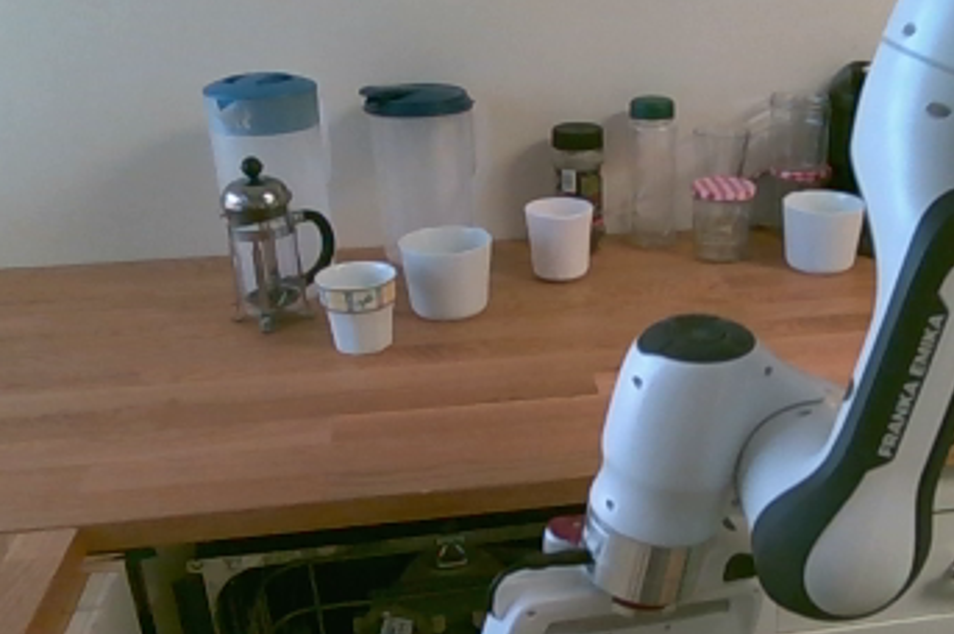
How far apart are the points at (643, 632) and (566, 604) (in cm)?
7.3
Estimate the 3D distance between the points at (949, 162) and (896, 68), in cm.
6.0
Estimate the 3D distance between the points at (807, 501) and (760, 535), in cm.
3.3
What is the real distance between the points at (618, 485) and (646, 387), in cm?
7.1
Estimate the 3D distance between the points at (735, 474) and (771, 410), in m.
0.050
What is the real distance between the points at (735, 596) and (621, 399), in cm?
18.7
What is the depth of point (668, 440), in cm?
66.3
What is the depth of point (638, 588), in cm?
70.7
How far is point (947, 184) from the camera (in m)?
0.560
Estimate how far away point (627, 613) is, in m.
0.745
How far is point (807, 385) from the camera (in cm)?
68.7
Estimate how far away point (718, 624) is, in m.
0.785
